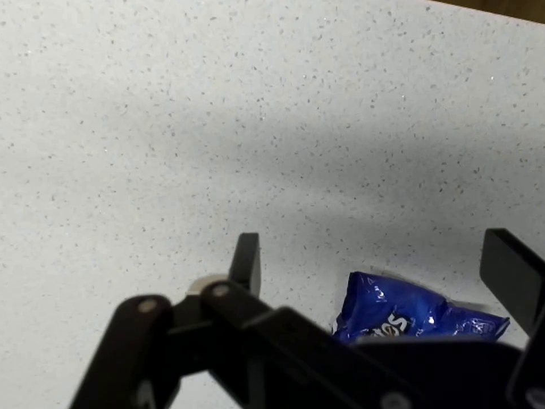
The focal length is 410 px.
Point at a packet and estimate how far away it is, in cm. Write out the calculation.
Location: (402, 307)
Opposite edges: (342, 305), (504, 332)
Span in pixels = √((504 − 342)² + (332 − 305)²) = 164 px
Physical span ≈ 14.0 cm
Distance from the camera = focal length × physical span ÷ span in pixels = 410 × 14.0 ÷ 164 = 35.0 cm
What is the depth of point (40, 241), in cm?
37.3
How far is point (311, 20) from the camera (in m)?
0.297
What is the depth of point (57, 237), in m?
0.371
